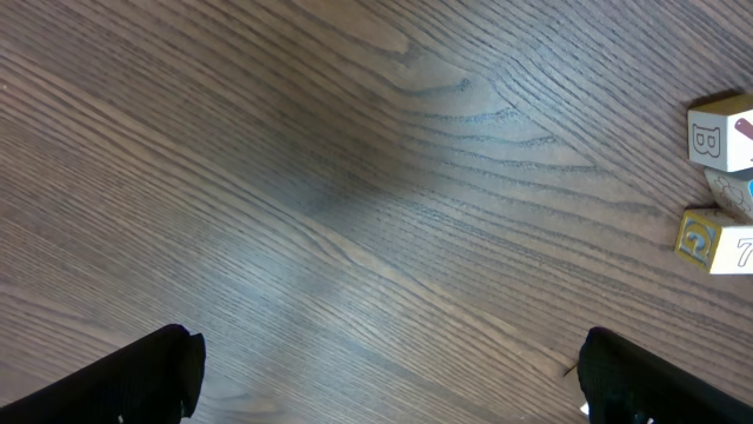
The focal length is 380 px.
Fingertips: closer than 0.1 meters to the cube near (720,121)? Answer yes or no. no
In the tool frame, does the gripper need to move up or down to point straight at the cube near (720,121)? up
